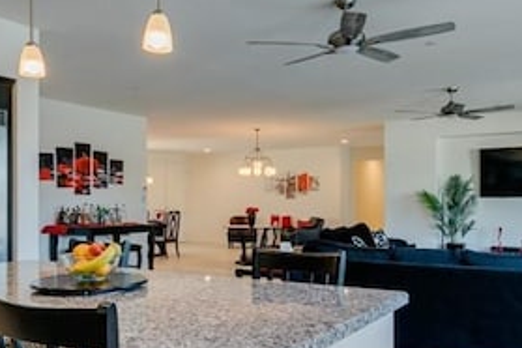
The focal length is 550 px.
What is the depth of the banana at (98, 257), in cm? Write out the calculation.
Edges: (70, 256), (120, 256)
True size ≈ 20.4 cm
Size in the image = 120 - 70 = 50 px
Depth = focal length · true size / size in the image = 550 · 20.4 / 50 = 224.4 cm
